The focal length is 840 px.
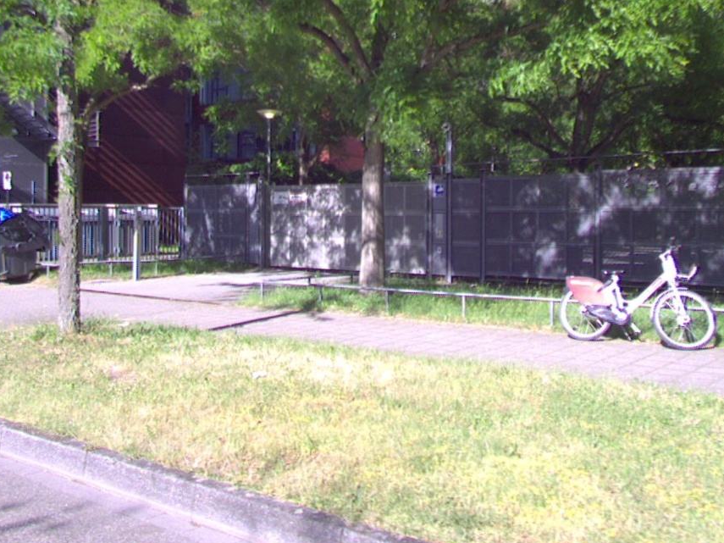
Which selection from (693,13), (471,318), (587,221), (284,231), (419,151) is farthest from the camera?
(419,151)

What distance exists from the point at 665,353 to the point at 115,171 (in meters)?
27.8

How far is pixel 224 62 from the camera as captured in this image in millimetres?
16097

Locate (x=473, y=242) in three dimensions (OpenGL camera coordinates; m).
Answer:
(2.35, 0.60, -18.00)

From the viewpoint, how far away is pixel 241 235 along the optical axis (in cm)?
2236

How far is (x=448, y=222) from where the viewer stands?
1837 centimetres

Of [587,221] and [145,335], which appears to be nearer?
[145,335]

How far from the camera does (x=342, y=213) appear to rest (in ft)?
66.8

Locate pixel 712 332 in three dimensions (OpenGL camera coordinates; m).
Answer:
(3.87, -0.64, -9.56)

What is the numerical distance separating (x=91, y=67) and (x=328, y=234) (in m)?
7.43

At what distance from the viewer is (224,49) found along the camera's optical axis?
16217 millimetres

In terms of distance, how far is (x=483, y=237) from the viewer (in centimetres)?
1786

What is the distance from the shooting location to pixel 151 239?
23205mm

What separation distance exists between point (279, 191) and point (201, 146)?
22.4m

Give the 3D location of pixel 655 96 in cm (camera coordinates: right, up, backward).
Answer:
(596, 346, -1720)

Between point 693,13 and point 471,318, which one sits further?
point 471,318

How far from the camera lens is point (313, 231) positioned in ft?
68.8

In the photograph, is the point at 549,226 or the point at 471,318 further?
the point at 549,226

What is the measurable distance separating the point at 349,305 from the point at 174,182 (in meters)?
24.3

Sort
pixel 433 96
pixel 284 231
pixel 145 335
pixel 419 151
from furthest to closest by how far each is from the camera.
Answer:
pixel 419 151
pixel 284 231
pixel 433 96
pixel 145 335

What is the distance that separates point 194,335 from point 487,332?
11.6ft

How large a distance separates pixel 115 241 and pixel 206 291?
11229mm

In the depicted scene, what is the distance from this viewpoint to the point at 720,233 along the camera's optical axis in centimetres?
1496
